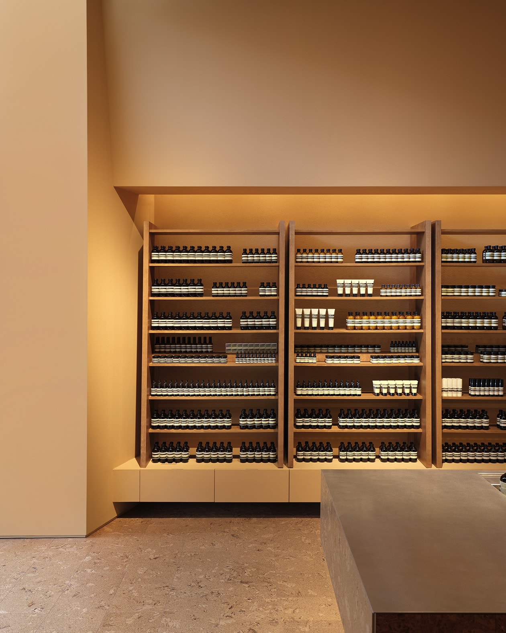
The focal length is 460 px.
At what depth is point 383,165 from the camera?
4.18 meters

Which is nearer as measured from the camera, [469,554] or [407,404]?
[469,554]

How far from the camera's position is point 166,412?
15.2 feet

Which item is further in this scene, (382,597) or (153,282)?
(153,282)

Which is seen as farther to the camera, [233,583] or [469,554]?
[233,583]

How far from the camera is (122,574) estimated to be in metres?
3.27

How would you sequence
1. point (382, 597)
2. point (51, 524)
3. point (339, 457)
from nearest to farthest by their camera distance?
point (382, 597)
point (51, 524)
point (339, 457)

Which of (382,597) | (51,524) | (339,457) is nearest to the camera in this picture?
(382,597)

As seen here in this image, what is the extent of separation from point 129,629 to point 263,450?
2.07 meters

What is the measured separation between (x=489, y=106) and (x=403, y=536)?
400cm

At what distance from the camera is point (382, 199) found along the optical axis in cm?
502

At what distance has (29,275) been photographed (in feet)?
12.6

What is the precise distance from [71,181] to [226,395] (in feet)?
7.76

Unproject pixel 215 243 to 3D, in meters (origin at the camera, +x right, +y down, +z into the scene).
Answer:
(-0.42, -0.80, 5.05)

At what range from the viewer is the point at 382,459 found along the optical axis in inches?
178

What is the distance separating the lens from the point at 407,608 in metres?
1.14

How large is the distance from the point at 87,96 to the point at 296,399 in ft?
11.1

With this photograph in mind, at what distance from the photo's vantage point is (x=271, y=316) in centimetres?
457

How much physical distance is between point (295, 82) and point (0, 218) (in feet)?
9.16

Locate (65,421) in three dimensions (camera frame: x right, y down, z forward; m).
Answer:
(-1.56, 0.88, 3.83)

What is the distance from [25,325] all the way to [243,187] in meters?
2.25

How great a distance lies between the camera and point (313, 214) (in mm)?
5039

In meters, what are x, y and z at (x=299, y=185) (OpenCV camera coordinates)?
(0.42, -1.19, 4.21)
